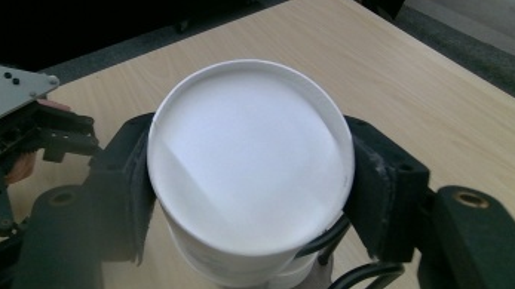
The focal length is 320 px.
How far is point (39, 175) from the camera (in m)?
0.38
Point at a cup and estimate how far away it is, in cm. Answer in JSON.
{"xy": [250, 154], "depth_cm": 8.4}
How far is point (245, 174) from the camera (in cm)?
8.2
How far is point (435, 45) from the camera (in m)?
1.45
